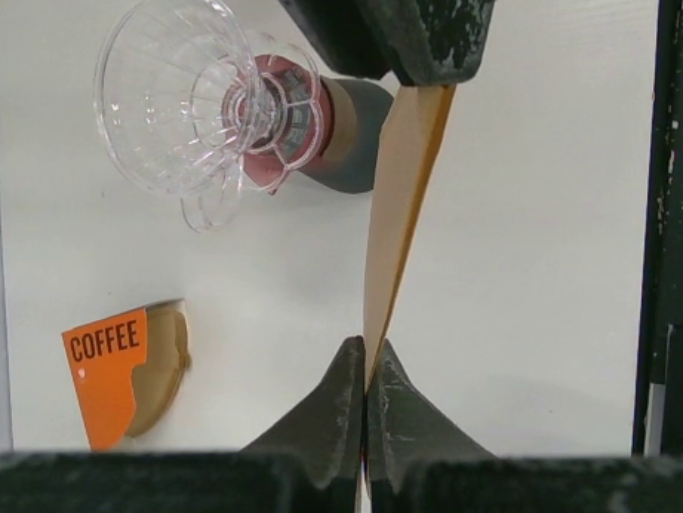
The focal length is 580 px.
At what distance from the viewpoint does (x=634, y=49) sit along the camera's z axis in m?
0.38

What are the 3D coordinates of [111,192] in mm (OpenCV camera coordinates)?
(-240, -67, 623)

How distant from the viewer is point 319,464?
0.07 m

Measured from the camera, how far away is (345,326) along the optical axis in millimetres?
498

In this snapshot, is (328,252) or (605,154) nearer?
(605,154)

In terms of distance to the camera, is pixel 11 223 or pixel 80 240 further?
pixel 11 223

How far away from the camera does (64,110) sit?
0.65 metres

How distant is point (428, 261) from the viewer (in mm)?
459

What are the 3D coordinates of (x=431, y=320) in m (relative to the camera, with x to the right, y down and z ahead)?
(0.073, 0.052, 0.461)

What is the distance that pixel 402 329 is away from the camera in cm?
47.3

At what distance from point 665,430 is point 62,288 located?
0.62 m

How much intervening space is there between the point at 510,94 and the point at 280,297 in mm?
260

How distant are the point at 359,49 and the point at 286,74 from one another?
28.0cm

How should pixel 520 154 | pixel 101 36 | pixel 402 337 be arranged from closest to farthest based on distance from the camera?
pixel 520 154 < pixel 402 337 < pixel 101 36

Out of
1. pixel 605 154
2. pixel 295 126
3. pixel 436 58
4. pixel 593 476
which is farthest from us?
pixel 605 154

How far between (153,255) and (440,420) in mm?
551

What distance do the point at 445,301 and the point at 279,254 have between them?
159 millimetres

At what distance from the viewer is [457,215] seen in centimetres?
44.6

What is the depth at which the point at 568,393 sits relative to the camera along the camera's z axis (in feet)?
1.36

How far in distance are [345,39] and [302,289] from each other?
437mm

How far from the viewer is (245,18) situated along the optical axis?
52.8cm

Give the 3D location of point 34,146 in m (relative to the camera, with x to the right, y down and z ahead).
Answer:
(-0.348, -0.125, 0.679)

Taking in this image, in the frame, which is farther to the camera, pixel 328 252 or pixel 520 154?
pixel 328 252
